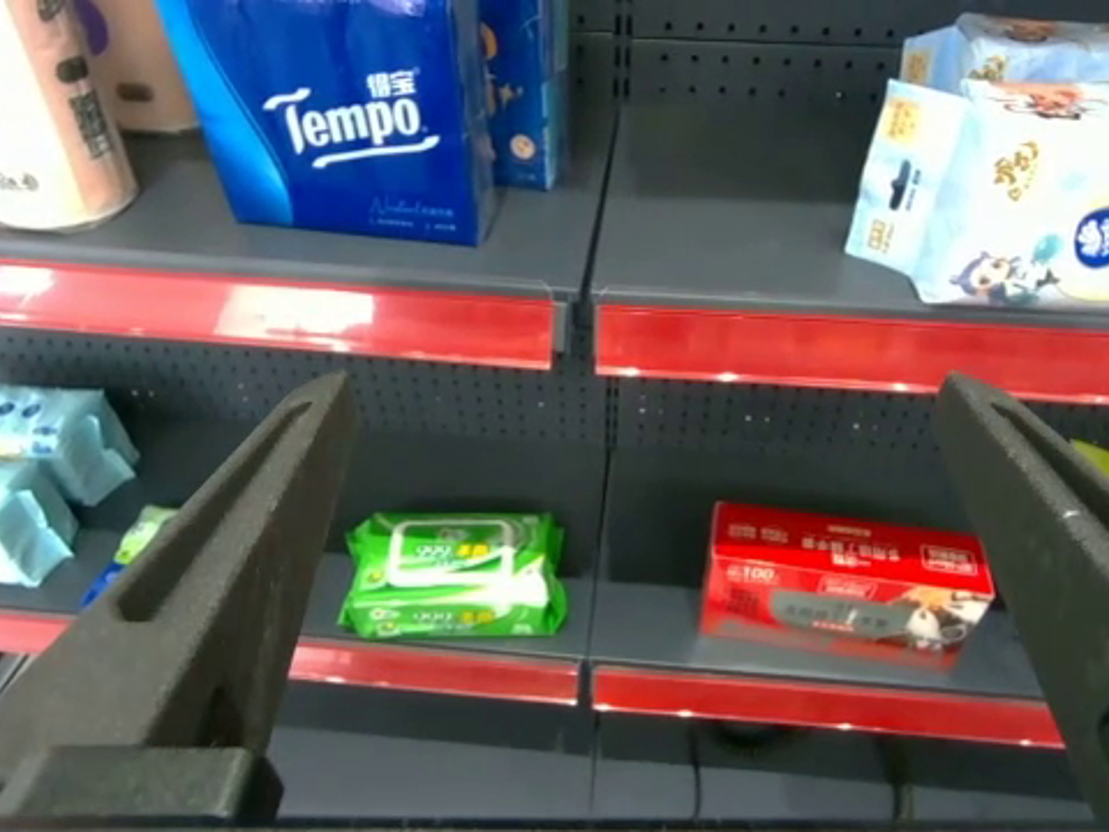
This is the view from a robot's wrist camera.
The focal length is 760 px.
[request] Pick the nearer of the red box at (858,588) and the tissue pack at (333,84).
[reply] tissue pack
